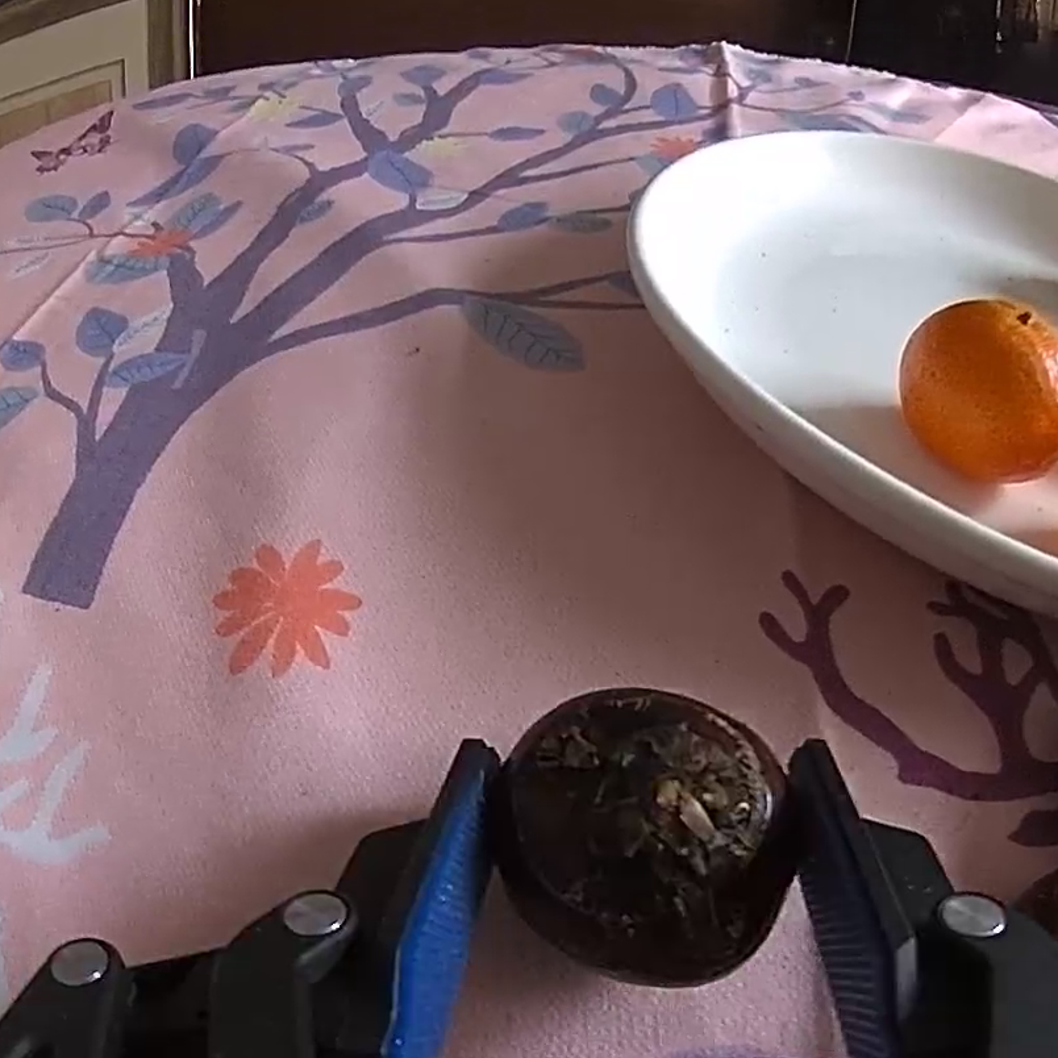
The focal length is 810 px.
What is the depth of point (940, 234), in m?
0.286
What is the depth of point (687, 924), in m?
0.098
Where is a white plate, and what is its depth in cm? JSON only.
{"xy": [786, 258], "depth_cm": 25.6}
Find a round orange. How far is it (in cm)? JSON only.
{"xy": [991, 383], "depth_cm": 16.2}
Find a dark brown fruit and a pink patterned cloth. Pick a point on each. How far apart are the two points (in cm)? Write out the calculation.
Dark brown fruit: pixel (648, 852), depth ≈ 9.9 cm
Pink patterned cloth: pixel (259, 436), depth ≈ 18.7 cm
Difference across the image ≈ 11.9 cm
Depth difference = 18.7 - 9.9 = 8.8 cm
Total distance = √(difference across the image² + depth difference²) = √(11.9² + 8.8²) = 14.8 cm
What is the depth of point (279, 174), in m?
0.296
